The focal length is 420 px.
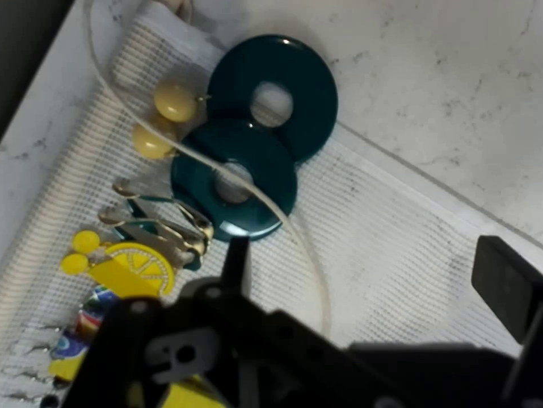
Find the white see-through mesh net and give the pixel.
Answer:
(381, 249)

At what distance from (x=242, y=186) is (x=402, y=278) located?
85 mm

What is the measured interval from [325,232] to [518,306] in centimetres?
8.4

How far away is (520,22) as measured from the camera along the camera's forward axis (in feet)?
0.559

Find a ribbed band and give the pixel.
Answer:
[32,232]

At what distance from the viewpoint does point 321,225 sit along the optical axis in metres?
0.191

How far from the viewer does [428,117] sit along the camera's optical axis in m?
0.180

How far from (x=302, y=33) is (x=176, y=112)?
6.4 cm

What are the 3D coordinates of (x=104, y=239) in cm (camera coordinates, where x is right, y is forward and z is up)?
(-7.7, 19.4, -1.6)

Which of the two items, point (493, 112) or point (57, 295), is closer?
point (493, 112)

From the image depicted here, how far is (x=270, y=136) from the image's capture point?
0.574 feet

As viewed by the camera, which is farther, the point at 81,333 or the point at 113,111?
the point at 81,333

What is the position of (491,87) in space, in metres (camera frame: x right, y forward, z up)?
(0.094, 0.175, 0.050)

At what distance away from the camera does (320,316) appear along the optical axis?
0.649 ft

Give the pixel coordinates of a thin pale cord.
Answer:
(200,158)

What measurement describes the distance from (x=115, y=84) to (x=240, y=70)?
5.2cm

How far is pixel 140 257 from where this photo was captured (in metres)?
0.192

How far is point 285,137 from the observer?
0.180m

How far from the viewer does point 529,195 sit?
0.590 feet
